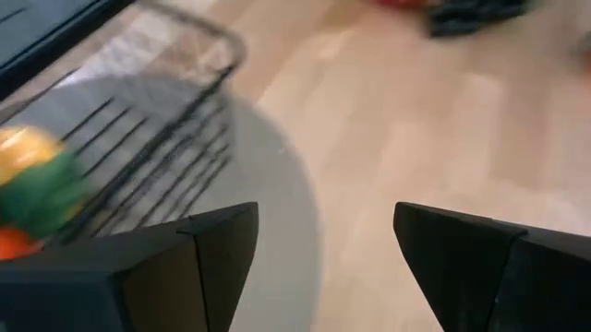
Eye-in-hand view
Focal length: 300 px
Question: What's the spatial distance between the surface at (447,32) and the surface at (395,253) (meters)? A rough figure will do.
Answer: 0.33 m

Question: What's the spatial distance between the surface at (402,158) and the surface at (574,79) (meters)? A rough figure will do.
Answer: 0.27 m

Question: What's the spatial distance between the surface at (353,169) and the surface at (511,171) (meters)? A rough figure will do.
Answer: 0.16 m

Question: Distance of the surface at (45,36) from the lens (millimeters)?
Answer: 365 mm

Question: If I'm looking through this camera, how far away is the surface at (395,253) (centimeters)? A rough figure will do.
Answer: 25 cm

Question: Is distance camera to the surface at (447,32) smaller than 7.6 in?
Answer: No

